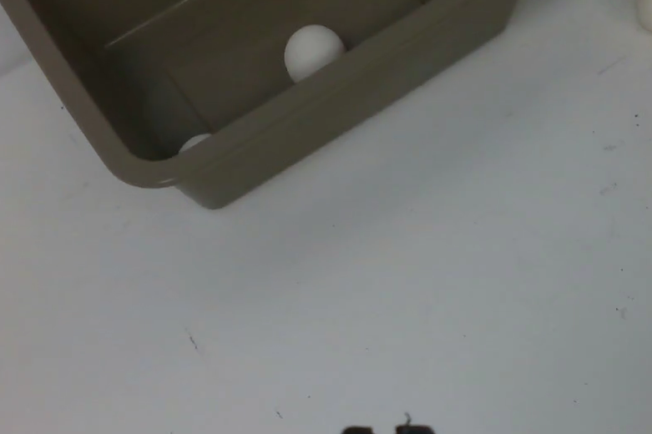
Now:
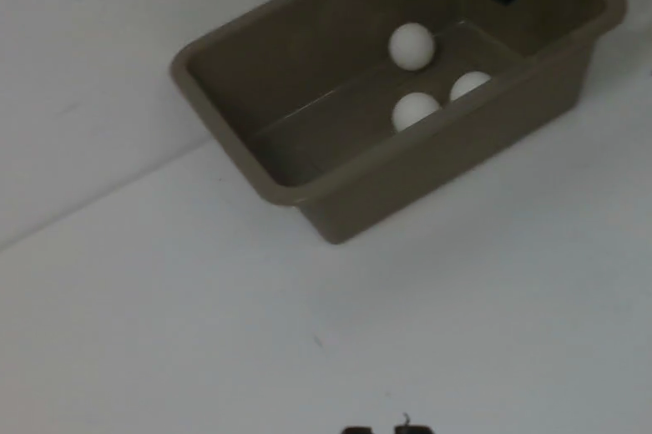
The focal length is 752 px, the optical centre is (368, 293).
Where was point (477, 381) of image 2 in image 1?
[389, 395]
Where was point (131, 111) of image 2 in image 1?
out of view
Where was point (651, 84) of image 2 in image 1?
[592, 6]
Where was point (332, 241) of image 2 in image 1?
[210, 207]
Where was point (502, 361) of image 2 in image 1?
[418, 370]
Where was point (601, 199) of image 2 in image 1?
[532, 159]
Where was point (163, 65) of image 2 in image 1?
out of view
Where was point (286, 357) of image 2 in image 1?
[159, 361]
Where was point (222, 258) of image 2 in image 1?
[71, 221]
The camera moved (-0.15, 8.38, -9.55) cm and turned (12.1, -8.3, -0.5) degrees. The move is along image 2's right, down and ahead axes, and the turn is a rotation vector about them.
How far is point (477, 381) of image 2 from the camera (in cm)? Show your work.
Same point in image 1: (389, 395)
Lens distortion: small
Without the rotation = (389, 395) rotated by (-12.1, 8.3, 0.5) degrees = (502, 568)
Parallax in y = 568 − 381 = 187 px
Pixels from centre = 568 − 293 = 275 px
Depth = (focal length × move down − pixels from centre × move ahead) / parallax = (752 × 8.38 − 275 × (-9.55)) / 187 = (6301.76 − (-2626.25)) / 187 = 8928.01 / 187 = 47.7 cm
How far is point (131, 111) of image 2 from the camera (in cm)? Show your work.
Same point in image 1: out of view, so can't triangulate
Depth by eye ≈ 62.8 cm
